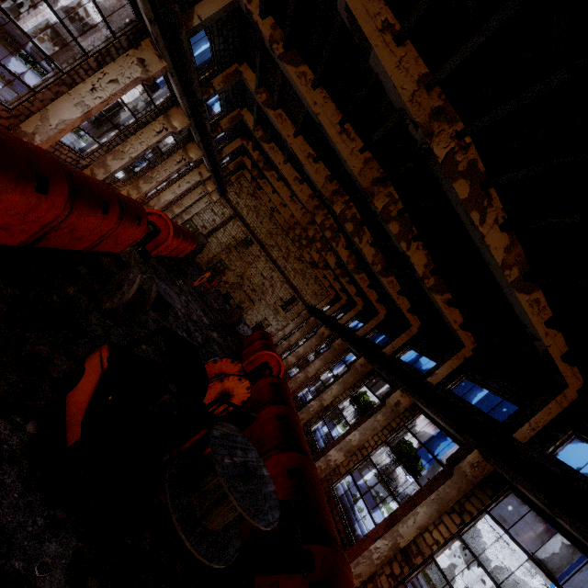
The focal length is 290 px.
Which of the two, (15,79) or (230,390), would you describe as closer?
(230,390)

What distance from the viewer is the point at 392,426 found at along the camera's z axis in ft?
43.5

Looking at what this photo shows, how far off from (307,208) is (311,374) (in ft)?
40.3

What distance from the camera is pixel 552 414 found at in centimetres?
940

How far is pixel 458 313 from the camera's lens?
44.5 ft

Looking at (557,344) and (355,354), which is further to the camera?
(355,354)

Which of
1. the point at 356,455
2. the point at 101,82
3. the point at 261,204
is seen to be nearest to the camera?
the point at 101,82

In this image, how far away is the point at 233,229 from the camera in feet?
110

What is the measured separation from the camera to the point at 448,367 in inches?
542

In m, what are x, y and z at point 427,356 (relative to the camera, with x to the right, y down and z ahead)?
(7.24, 3.36, 15.92)

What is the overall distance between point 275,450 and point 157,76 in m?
13.7

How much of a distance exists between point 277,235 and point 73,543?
3183 cm

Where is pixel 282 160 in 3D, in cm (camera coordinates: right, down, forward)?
(-79, -921, 2025)

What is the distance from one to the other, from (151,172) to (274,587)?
20993 mm

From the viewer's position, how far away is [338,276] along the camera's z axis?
26438 mm

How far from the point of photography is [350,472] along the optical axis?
1265 cm

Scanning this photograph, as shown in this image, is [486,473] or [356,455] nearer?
[486,473]

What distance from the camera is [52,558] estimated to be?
12.7ft

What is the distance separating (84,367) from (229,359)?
506 centimetres

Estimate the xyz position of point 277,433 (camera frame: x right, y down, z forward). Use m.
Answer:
(-0.55, 4.77, 10.08)

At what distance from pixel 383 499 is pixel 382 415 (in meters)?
31.9

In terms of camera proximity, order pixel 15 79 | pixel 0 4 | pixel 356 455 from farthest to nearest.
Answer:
pixel 15 79 > pixel 356 455 > pixel 0 4

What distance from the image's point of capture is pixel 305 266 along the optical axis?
116ft
